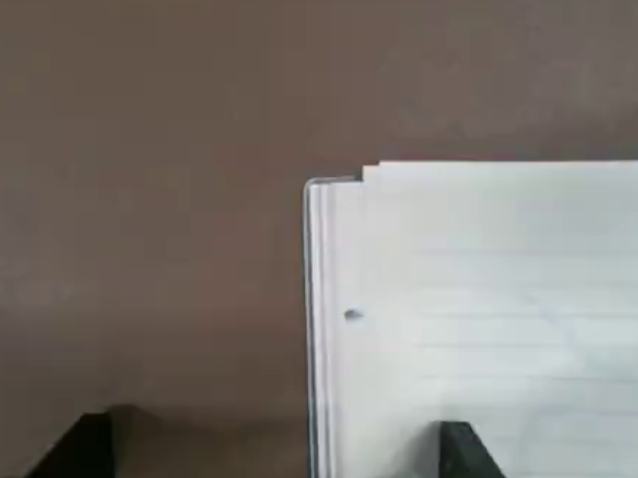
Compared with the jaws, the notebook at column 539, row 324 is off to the right.
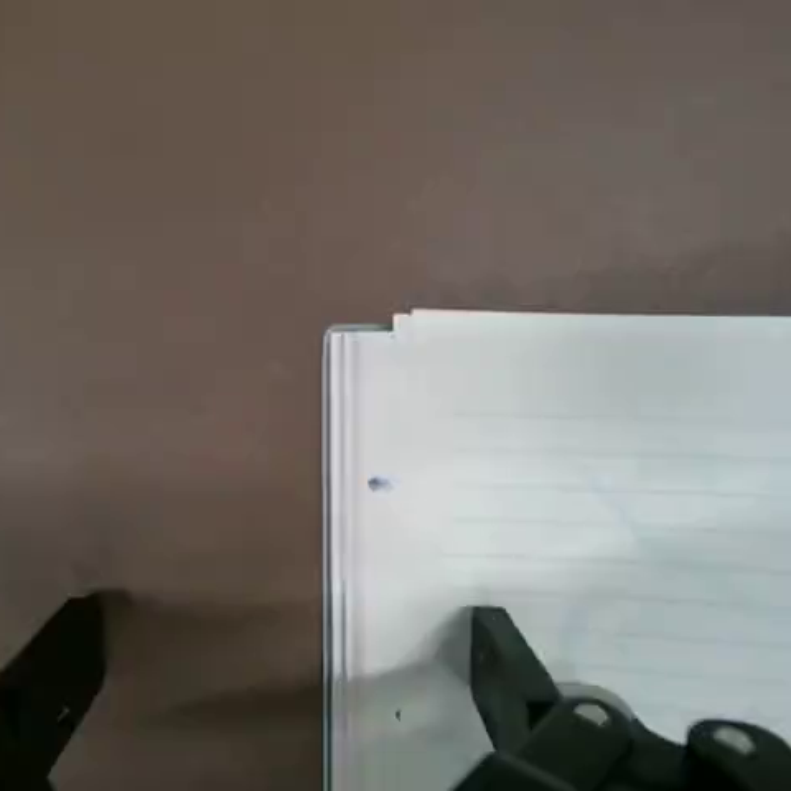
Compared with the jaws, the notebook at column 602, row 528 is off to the right.
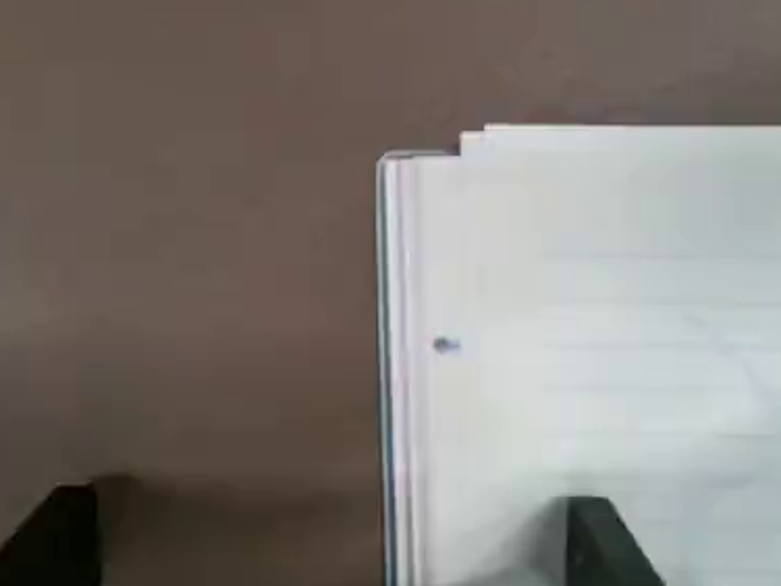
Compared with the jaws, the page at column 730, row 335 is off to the right.
